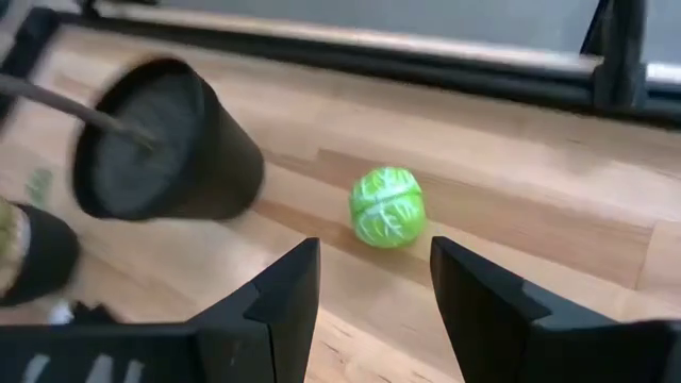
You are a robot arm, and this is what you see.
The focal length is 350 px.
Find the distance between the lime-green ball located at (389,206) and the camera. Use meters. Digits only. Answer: 0.213
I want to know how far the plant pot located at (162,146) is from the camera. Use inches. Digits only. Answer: 9.3
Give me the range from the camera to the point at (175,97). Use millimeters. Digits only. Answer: 247
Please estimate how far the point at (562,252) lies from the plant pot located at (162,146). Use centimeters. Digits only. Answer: 26.9
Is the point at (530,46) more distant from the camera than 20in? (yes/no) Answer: No.
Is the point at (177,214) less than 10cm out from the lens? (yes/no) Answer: No.
